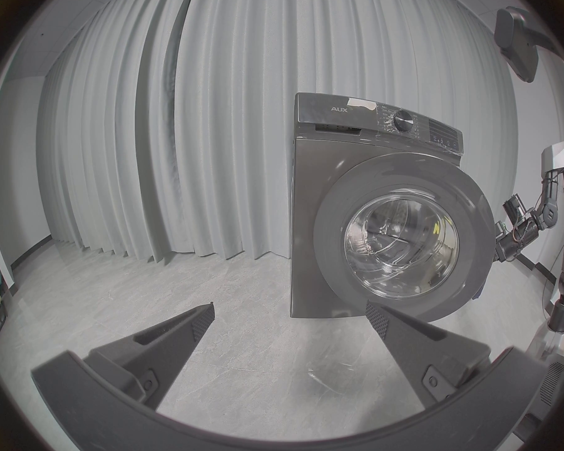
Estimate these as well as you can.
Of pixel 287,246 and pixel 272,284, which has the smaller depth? pixel 272,284
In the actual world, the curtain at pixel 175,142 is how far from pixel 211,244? 71.8 cm
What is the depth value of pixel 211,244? 109.8 cm
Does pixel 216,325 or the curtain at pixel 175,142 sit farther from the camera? the curtain at pixel 175,142
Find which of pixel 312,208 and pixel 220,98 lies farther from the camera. pixel 220,98
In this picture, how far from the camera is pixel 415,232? 47.0 cm
